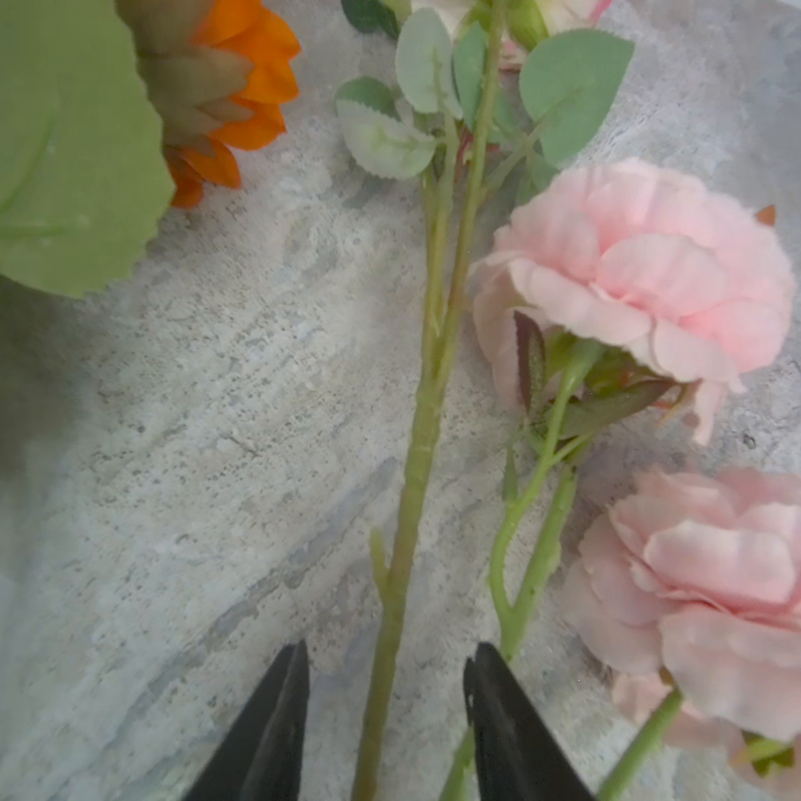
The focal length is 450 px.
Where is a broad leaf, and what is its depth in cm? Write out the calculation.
Pixel: (574, 68)
Endpoints: (521, 71), (610, 109)
Span in the image = √((610 − 521)² + (109 − 71)²) = 97 px
Physical span ≈ 3.4 cm
Depth = focal length × physical span / span in the image = 450 × 3.4 / 97 = 15.8 cm
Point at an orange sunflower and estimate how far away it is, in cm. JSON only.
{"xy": [218, 51], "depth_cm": 10.6}
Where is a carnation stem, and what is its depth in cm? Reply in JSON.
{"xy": [396, 599], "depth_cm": 12.0}
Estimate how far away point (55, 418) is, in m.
0.12
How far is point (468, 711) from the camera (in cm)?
11.6
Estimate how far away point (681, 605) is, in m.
0.10
